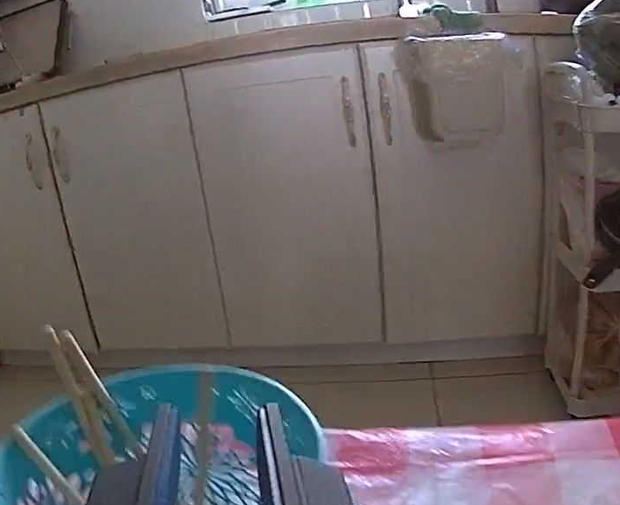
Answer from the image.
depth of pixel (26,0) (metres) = 1.49
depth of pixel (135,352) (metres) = 1.31
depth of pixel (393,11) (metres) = 1.45
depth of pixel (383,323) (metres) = 1.20
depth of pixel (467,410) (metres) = 1.07
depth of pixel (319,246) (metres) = 1.15
